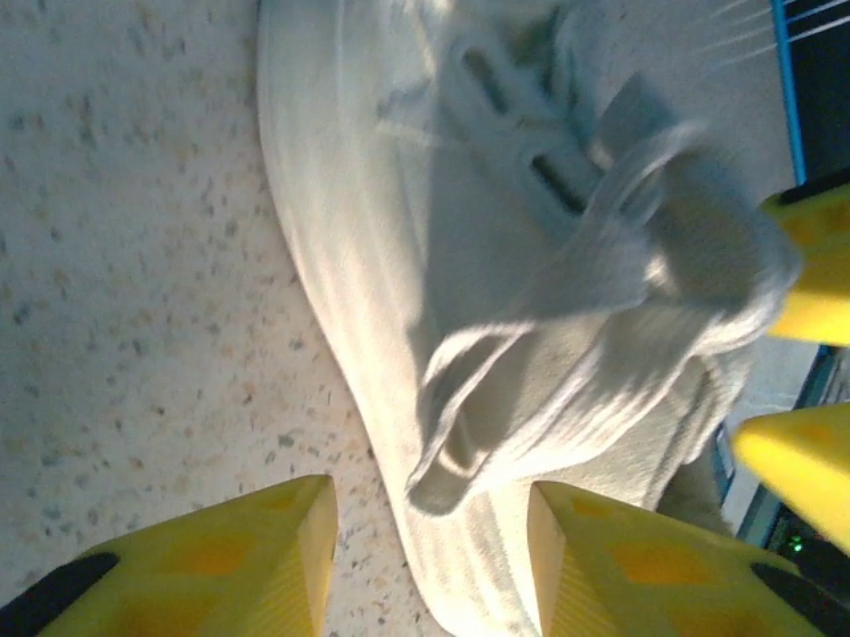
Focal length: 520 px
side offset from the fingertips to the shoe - right by 2.1 cm
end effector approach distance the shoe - 2.2 cm
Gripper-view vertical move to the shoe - up
